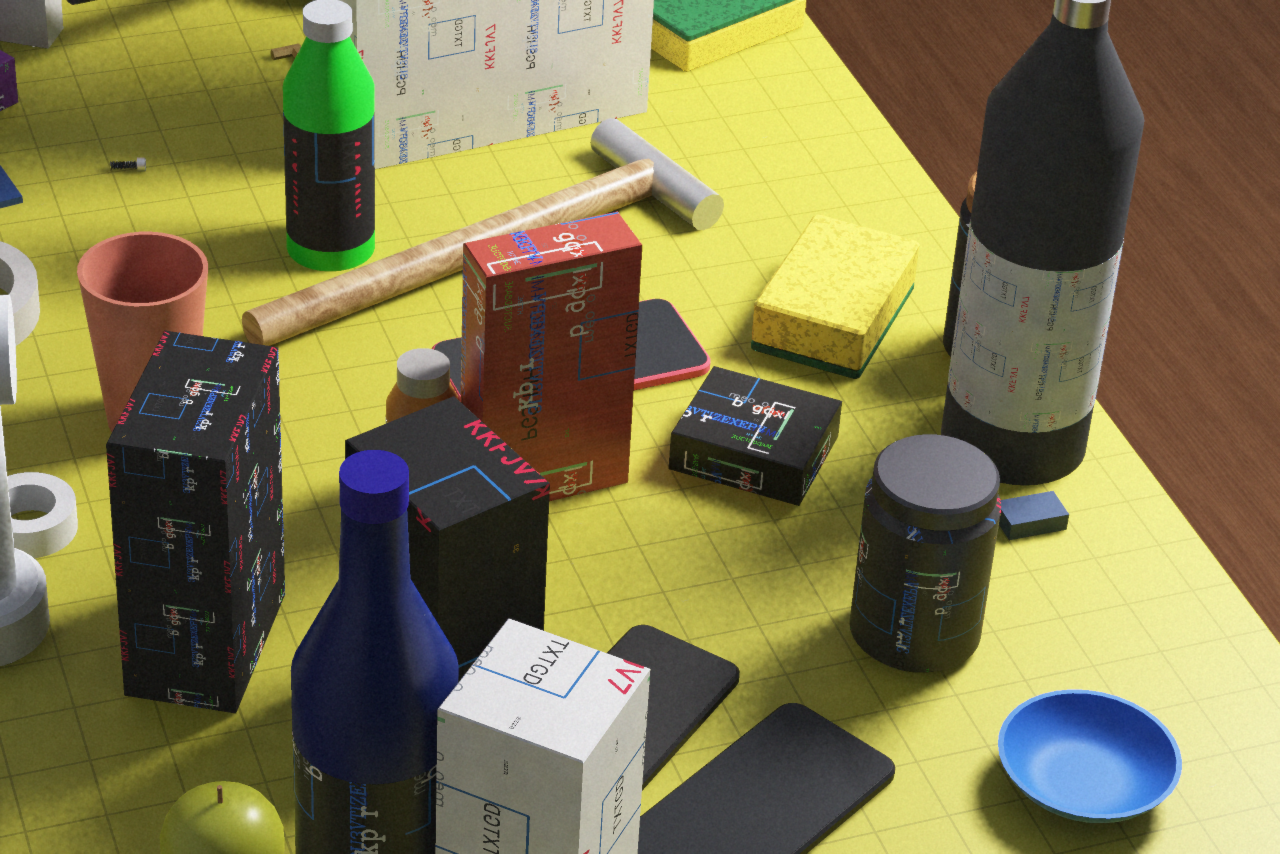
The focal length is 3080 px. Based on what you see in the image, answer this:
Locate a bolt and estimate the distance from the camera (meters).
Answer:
(136, 164), 2.039 meters

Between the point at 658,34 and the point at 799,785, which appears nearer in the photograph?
the point at 799,785

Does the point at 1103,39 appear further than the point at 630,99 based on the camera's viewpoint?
No

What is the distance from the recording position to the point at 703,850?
156.7 cm

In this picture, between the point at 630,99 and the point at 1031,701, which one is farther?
the point at 630,99

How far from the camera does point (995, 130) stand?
1706 millimetres

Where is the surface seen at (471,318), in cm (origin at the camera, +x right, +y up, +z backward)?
(-9.4, 6.0, -171.3)

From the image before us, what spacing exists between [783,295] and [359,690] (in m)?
0.611

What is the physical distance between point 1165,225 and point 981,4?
46.8 centimetres

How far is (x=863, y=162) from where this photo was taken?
2.096 m

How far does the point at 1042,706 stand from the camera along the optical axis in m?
1.649

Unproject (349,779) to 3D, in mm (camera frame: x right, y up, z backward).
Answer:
(-131, -159, -1393)

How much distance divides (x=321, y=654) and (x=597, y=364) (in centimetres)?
41.3

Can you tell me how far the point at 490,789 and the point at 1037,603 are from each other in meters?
0.466

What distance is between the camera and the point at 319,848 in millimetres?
1431

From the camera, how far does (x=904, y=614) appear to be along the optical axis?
166.2 centimetres

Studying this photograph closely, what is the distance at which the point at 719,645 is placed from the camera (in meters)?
1.703

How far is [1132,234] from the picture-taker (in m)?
3.207
